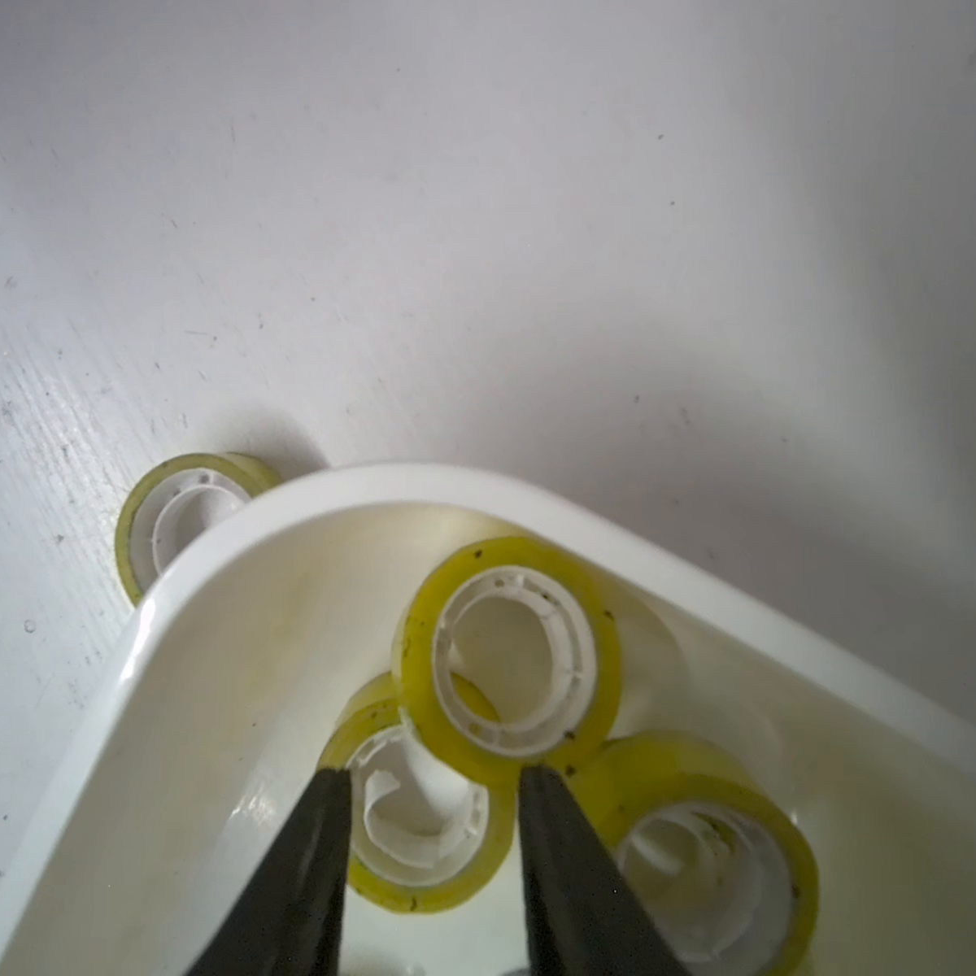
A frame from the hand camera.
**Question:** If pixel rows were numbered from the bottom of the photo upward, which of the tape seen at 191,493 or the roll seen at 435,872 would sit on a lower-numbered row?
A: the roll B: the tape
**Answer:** A

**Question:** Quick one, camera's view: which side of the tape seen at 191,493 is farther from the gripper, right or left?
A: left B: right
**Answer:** A

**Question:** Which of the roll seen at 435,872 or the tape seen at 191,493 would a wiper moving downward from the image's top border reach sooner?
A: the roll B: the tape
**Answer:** B

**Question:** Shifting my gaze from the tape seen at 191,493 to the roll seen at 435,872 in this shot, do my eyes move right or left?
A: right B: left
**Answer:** A

